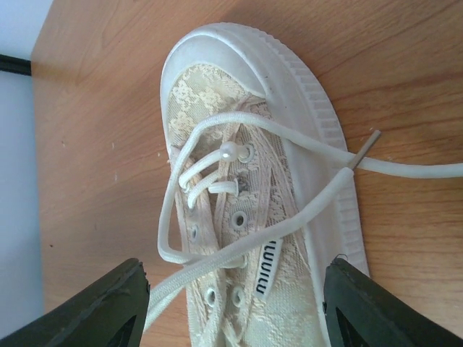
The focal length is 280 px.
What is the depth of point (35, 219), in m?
0.666
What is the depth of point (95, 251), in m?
0.393
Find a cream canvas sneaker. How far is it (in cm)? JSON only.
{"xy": [261, 188], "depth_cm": 12.2}
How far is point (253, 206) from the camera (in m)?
0.123
